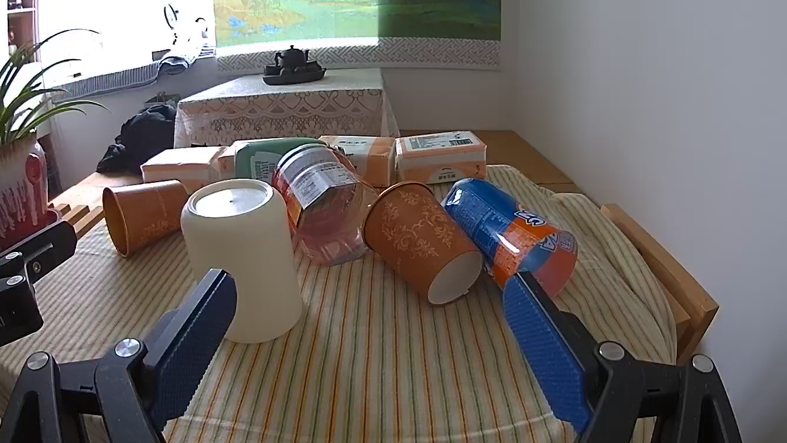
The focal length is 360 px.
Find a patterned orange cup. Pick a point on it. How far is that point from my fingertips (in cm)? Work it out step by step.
Where the fingertips would meet: pixel (371, 272), depth ≈ 12.9 cm
Patterned orange cup: pixel (407, 225), depth ≈ 26.8 cm
Forward = object depth − fingertip depth = 26.8 − 12.9 = 13.9 cm
Right of the fingertips ≈ 2.8 cm
Down from the fingertips ≈ 0.3 cm
Straight-line distance = √(forward² + right² + down²) = √(13.9² + 2.8² + 0.3²) = 14.2 cm
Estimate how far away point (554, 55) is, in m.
1.31
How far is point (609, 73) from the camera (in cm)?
94.3
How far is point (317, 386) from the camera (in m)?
0.19
